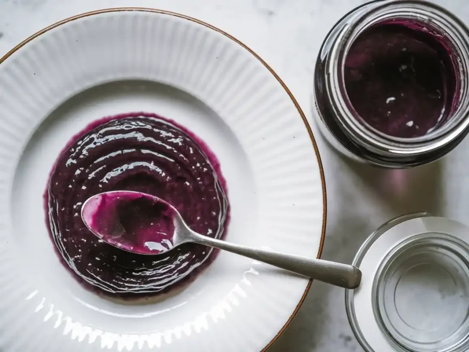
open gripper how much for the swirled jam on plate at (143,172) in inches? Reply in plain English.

For the swirled jam on plate at (143,172), the width is 4.3 inches.

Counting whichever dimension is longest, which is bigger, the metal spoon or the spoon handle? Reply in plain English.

Between the spoon handle and the metal spoon, the bigger item is the metal spoon.

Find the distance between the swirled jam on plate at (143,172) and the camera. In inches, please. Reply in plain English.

The picture puts the swirled jam on plate at (143,172) at a depth of 15.8 inches.

